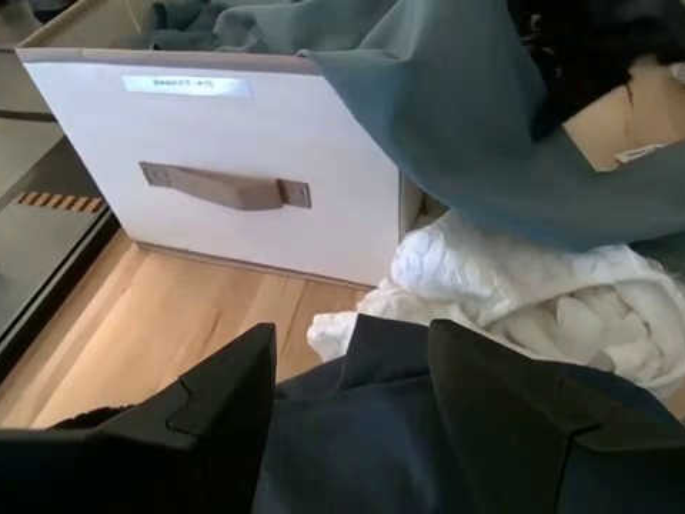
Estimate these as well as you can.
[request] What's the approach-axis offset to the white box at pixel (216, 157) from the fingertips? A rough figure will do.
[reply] about 24 cm
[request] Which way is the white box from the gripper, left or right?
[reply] left
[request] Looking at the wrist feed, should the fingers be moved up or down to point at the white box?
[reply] up
